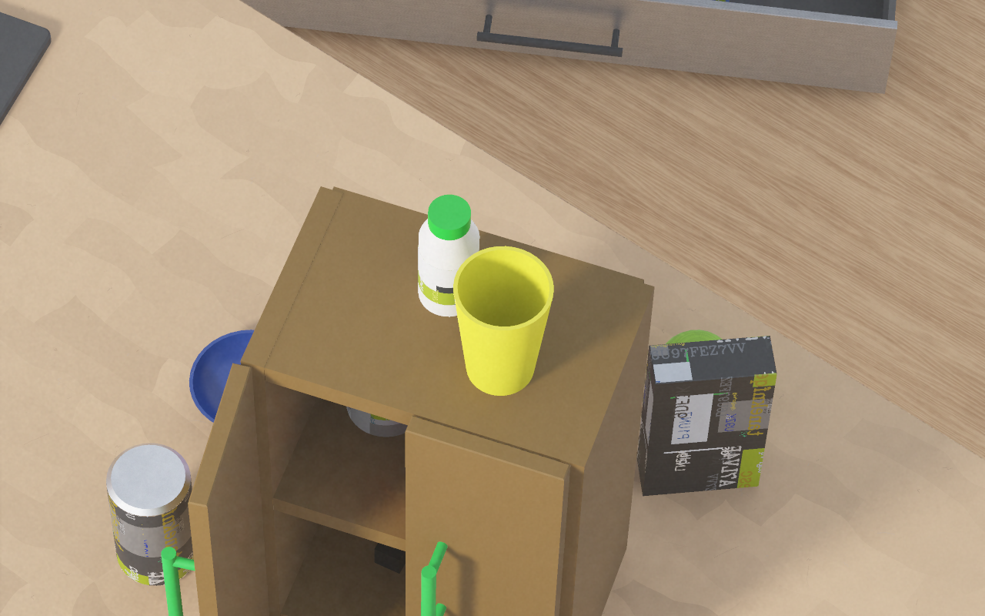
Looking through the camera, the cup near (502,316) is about 2.48 m away.
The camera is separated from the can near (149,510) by 2.73 m.
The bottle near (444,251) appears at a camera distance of 2.45 m.
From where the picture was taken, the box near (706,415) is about 2.78 m away.
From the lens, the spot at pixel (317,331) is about 2.51 m away.
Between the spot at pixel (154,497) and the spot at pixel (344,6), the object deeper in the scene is the spot at pixel (344,6).
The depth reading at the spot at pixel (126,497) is 2.73 m.
